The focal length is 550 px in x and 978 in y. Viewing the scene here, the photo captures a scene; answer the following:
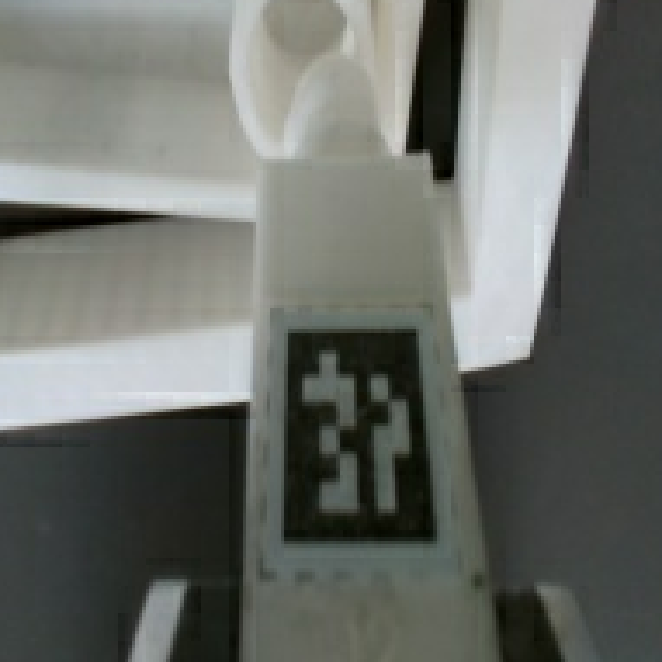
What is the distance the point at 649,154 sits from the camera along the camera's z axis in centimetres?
17.3

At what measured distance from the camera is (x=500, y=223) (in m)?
0.145

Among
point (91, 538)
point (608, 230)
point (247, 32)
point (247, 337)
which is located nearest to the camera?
point (247, 32)

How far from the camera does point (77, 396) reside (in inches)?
6.80

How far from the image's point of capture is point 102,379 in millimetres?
170

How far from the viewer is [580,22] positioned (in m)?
0.121

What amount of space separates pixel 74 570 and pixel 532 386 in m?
0.224

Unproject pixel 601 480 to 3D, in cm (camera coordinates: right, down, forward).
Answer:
(12.0, 3.7, 24.7)

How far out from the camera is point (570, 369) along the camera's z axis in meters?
0.216

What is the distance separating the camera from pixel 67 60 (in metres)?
0.151

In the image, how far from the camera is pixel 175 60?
0.152 meters

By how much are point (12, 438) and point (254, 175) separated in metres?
0.152

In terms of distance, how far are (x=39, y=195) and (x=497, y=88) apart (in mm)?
114

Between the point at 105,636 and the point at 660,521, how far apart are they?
288mm

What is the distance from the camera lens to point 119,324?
0.542ft

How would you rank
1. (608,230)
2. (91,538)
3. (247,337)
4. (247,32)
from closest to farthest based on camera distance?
(247,32) → (247,337) → (608,230) → (91,538)

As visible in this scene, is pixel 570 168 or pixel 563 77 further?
pixel 570 168

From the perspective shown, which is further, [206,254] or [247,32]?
[206,254]

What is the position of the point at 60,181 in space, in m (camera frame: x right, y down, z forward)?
(-0.068, -0.021, 0.137)

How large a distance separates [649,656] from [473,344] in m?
0.240

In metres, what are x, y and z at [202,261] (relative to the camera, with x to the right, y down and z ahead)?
(-0.040, -0.012, 0.170)

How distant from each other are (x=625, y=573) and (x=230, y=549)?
0.199 m

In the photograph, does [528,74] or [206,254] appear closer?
[528,74]
